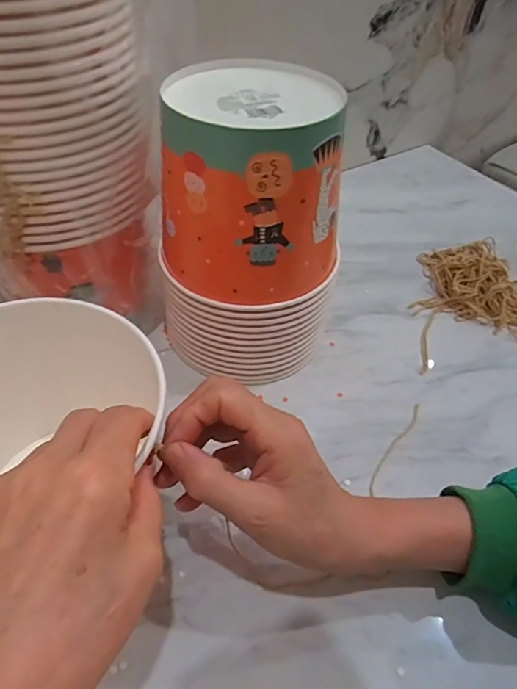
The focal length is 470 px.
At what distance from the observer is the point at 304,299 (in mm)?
390

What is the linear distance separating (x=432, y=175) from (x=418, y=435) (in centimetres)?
48.3

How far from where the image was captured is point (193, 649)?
0.990 feet

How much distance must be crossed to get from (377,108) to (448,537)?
0.621 metres

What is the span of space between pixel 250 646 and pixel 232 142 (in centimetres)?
33.0

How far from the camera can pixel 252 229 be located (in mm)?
333

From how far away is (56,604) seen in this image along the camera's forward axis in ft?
0.540

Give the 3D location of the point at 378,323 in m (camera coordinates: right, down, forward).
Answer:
(0.128, -0.022, 0.505)

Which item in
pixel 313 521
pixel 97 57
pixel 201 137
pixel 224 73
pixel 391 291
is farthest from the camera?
pixel 391 291

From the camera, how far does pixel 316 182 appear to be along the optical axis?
0.330 metres

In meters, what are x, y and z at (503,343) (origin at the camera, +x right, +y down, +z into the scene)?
(0.256, -0.001, 0.495)

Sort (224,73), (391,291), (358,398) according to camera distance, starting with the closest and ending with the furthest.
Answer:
(224,73) < (358,398) < (391,291)

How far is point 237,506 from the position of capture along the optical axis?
0.250 m

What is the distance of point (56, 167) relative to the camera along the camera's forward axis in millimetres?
306

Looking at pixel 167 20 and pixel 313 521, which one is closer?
pixel 313 521

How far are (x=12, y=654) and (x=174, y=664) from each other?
17.3 cm

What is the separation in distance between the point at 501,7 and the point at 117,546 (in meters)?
0.909

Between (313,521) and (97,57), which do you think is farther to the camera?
(97,57)

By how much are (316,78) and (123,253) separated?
20.5cm

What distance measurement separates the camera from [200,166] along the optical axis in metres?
0.315

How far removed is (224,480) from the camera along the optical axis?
25.4cm

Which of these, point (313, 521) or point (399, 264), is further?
point (399, 264)

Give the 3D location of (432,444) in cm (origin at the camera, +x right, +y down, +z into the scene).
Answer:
(15.1, 8.6, 41.1)
